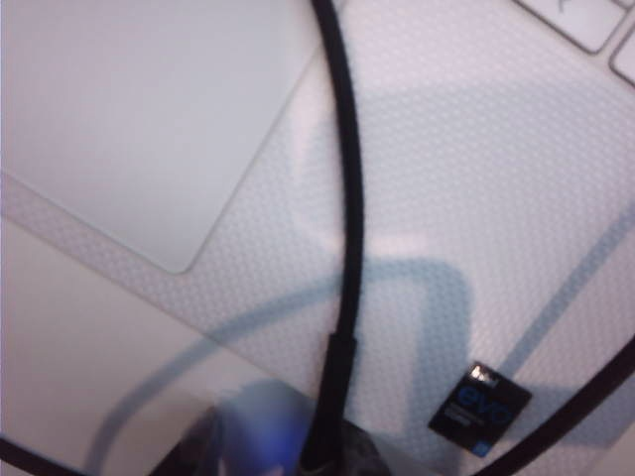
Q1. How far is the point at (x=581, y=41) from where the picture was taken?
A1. 80 millimetres

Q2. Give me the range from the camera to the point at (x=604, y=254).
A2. 88 millimetres

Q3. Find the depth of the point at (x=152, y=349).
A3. 100 millimetres

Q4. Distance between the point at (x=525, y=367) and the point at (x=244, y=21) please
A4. 87 millimetres

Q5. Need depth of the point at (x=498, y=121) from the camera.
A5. 84 millimetres

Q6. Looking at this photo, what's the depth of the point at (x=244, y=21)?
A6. 82 millimetres

